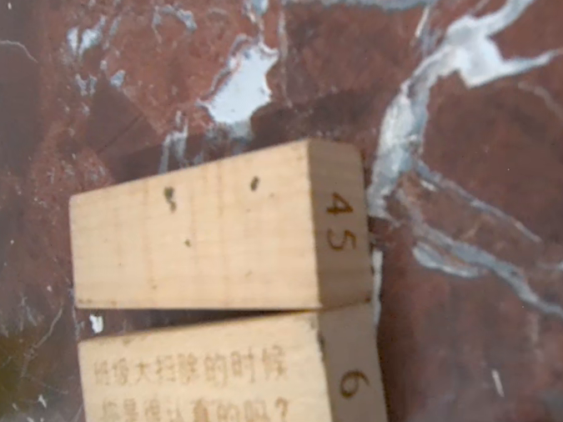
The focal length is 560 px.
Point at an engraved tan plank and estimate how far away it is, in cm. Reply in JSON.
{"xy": [243, 231], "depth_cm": 9.6}
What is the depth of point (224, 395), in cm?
10.0
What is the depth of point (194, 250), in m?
0.104
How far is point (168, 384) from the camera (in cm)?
11.0
